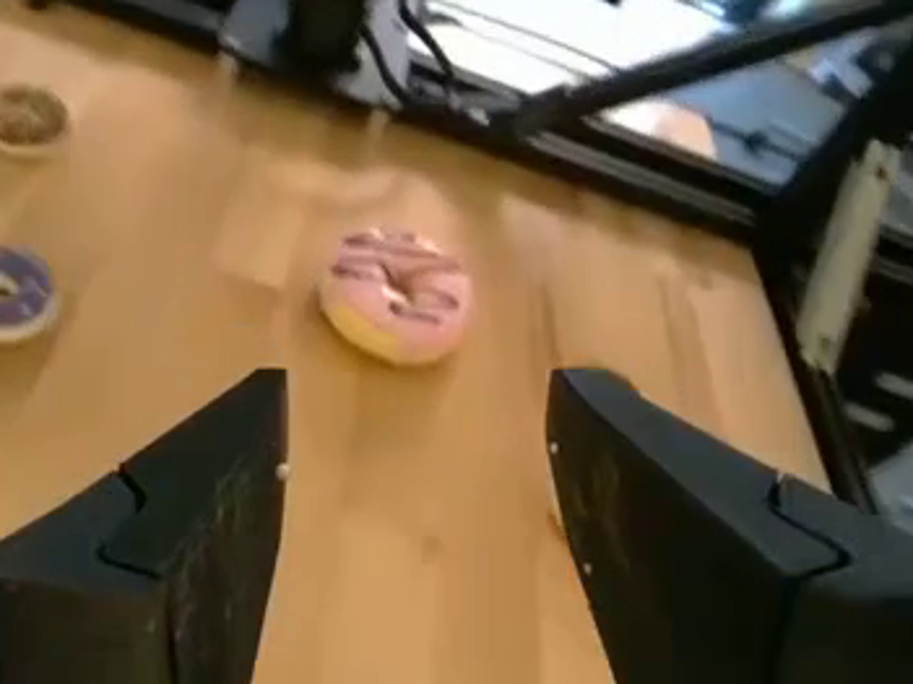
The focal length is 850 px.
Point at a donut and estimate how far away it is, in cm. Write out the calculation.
Position in the image: (394, 282)
Edge pixels: (330, 262), (463, 329)
Span in pixels = √((463 − 330)² + (329 − 262)²) = 149 px
Actual span ≈ 7.5 cm
Depth = focal length × actual span ÷ span in pixels = 850 × 7.5 ÷ 149 = 42.8 cm
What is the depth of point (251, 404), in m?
0.091
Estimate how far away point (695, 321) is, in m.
0.542
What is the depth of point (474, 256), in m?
0.514
